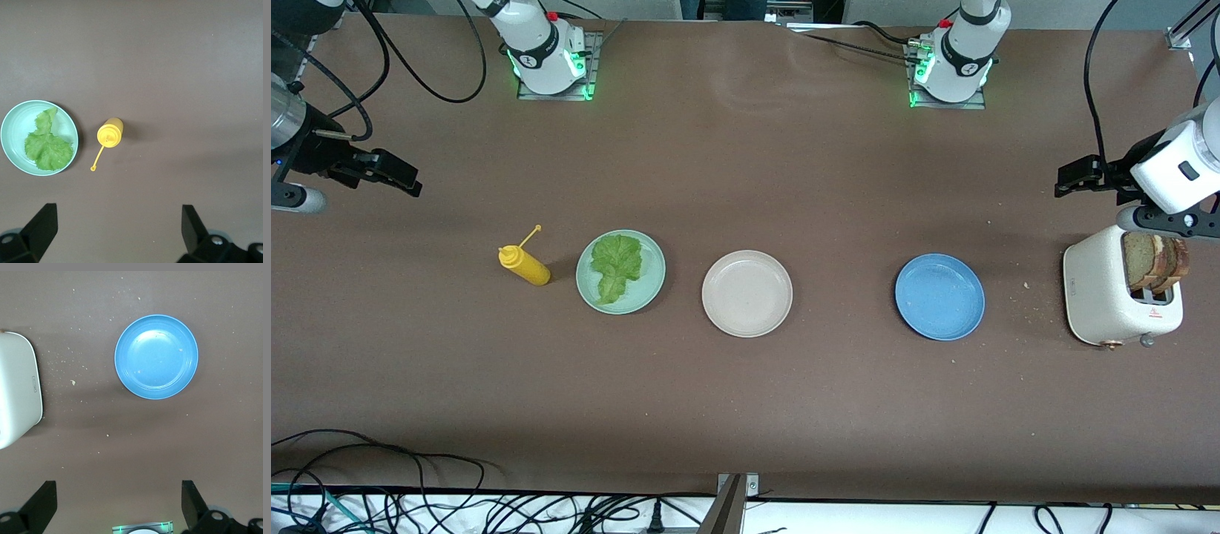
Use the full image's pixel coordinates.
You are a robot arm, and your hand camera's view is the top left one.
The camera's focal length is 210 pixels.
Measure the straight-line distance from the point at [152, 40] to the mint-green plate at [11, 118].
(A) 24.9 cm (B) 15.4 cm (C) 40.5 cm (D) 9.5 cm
(C)
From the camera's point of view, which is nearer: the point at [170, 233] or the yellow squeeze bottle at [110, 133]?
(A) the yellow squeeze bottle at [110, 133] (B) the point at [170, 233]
(A)
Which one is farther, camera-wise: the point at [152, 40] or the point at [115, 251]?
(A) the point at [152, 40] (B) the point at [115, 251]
(B)
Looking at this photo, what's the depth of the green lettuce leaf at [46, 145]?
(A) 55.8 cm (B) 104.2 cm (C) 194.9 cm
(A)
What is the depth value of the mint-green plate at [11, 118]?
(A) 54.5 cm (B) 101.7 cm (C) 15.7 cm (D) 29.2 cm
(A)
